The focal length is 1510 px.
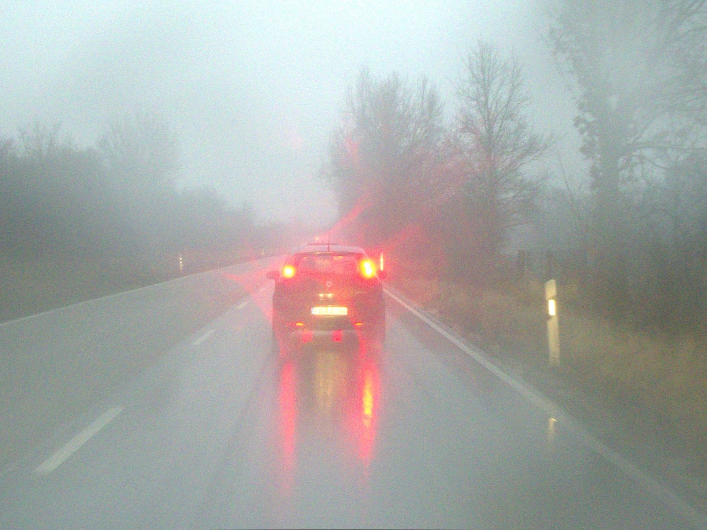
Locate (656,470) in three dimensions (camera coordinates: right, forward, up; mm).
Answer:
(2084, 10462, -1405)

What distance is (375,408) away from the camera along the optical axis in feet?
69.1

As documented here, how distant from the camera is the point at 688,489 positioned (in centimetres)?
956

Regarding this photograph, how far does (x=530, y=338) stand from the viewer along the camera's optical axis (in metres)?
18.5

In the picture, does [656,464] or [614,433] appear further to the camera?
[614,433]

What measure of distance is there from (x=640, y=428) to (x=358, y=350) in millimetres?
9865

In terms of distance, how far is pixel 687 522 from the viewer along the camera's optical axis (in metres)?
8.53

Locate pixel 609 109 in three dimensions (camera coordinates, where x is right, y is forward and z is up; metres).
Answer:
(4.78, 28.37, 2.89)

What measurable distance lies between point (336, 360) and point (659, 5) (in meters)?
10.2

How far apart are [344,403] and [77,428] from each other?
891cm

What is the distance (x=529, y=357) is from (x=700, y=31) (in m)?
11.6

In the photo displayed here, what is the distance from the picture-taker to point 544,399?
49.0 ft

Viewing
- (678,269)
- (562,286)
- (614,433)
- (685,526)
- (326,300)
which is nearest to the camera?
(685,526)

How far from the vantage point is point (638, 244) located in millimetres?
28663

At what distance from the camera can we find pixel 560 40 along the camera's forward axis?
30746 mm

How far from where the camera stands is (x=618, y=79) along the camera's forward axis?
28.6 m

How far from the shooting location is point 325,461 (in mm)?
21154

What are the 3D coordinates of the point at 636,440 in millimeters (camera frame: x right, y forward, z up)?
(2286, 12267, -1405)

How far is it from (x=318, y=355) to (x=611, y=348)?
453 centimetres

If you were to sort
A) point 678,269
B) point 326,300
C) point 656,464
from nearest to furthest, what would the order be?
point 656,464, point 326,300, point 678,269

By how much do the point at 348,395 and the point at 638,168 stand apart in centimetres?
980

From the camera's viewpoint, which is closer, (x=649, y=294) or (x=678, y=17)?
(x=649, y=294)
